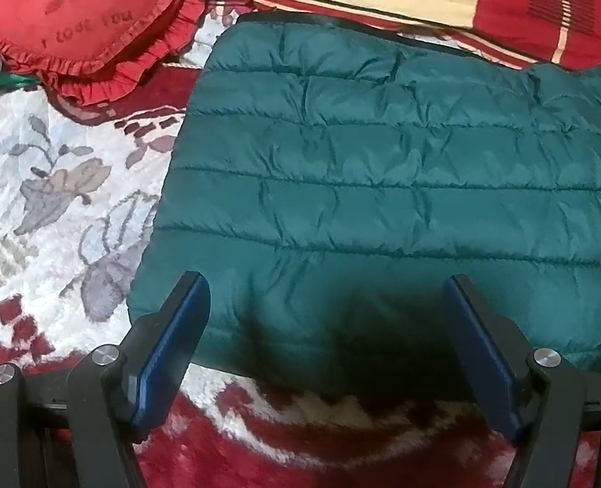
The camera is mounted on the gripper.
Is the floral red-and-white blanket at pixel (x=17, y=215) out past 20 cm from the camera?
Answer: Yes
